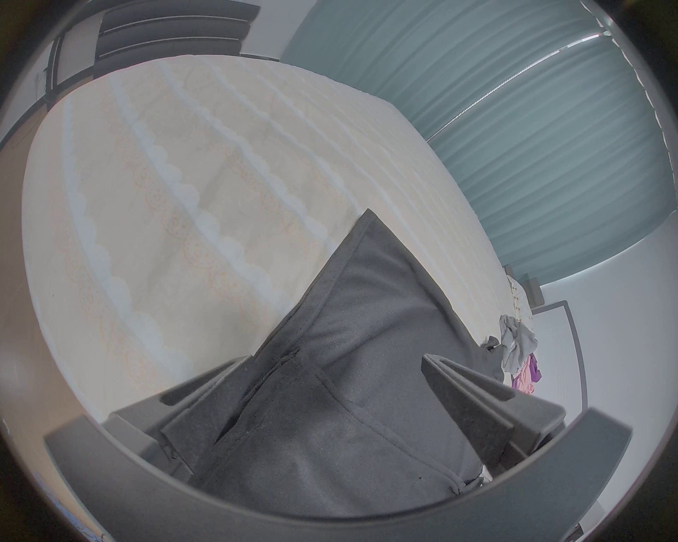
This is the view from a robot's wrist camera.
What distance separates the spot at 314,409 from the spot at 288,329?
Options: 0.47 meters | 0.06 meters | 0.12 meters | 0.24 meters
0.06 meters
How far off is the spot at 293,271 from whoever took this picture?
Options: 0.15 meters | 0.03 meters | 0.02 meters | 0.07 meters
0.15 meters
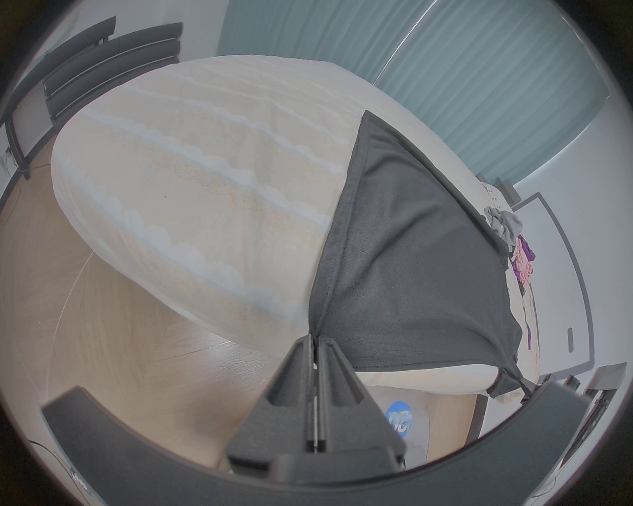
What distance separates the spot at 242,209 from the spot at 274,143?
Options: 0.04 meters | 0.09 meters
0.09 meters
How far off is the spot at 275,126 from whoever took this picture?
Options: 0.10 meters | 0.17 meters | 0.29 meters
0.17 meters
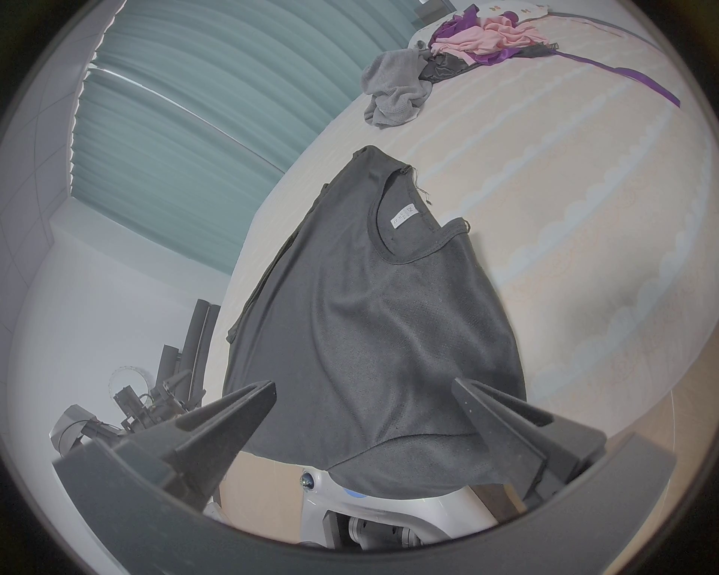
What distance separates the spot at 261,456 from the spot at 196,335?
Options: 2.24 meters | 3.93 meters
2.24 meters
How far off is the spot at 196,335 from whoever took this picture?
Options: 3.39 meters | 1.72 meters
1.72 meters
